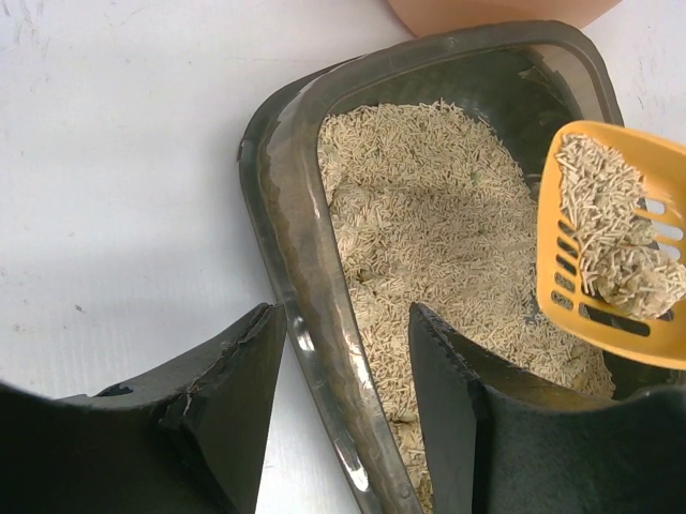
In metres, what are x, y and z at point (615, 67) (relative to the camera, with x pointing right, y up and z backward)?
(0.275, 0.195, -0.419)

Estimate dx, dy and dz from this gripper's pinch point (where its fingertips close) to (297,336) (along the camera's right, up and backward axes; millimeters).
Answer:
(-26, -25, -88)

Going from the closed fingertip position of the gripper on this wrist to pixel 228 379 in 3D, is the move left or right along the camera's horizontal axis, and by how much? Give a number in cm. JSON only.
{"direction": "left", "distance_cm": 2.4}

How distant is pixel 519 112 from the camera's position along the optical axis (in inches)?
13.63

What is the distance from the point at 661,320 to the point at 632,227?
0.151ft

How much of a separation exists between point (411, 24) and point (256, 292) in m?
0.245

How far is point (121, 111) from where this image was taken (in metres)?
0.285

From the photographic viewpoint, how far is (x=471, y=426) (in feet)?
0.235

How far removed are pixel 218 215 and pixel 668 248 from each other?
263 mm

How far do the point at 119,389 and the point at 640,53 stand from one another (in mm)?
553

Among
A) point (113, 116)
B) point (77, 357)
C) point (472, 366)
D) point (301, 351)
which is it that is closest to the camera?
point (472, 366)

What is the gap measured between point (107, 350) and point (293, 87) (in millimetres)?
201

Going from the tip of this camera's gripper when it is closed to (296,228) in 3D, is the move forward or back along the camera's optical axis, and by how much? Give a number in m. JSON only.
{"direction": "forward", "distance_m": 0.075}

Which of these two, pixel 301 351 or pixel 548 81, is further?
pixel 548 81

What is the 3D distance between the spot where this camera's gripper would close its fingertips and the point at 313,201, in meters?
0.080

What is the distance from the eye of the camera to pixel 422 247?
32.3 centimetres

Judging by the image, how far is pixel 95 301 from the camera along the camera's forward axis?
0.876 ft

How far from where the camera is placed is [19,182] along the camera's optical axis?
26.3 cm

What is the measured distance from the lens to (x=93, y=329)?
0.265m

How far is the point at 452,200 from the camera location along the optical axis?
34.1cm

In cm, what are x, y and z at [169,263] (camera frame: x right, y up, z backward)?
(-11.7, -0.2, -28.2)

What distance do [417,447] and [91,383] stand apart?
21.9 centimetres

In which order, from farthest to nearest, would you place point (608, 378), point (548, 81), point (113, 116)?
point (608, 378) > point (548, 81) > point (113, 116)

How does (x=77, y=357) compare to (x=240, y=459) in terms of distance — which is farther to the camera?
(x=77, y=357)

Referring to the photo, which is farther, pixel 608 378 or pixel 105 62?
pixel 608 378

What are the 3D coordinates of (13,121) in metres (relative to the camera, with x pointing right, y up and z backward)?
(-0.212, 0.090, -0.266)

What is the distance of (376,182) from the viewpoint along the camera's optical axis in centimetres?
32.4
